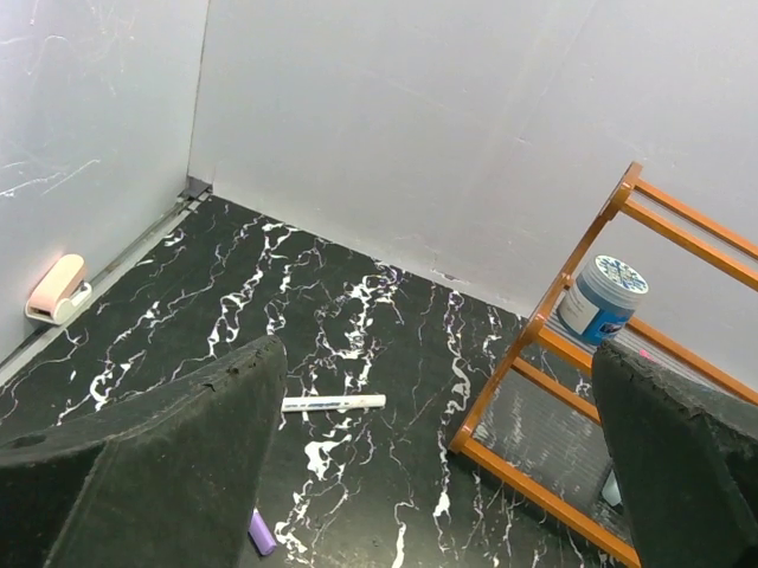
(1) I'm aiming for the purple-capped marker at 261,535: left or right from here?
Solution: left
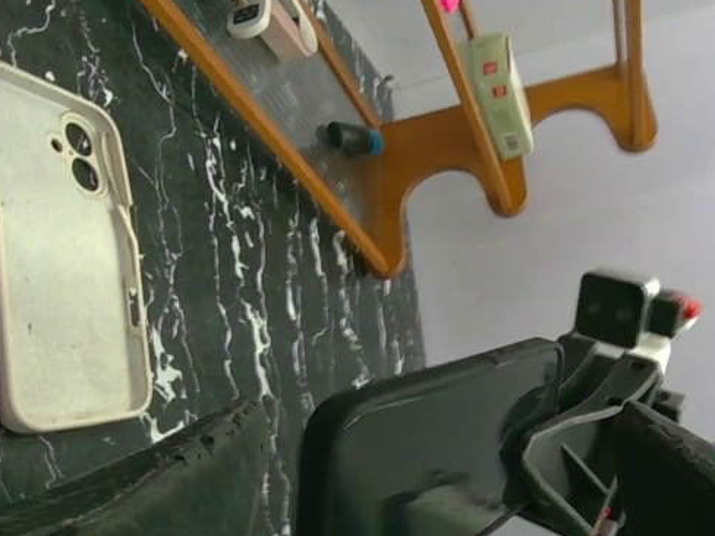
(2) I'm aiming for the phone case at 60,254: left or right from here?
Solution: left
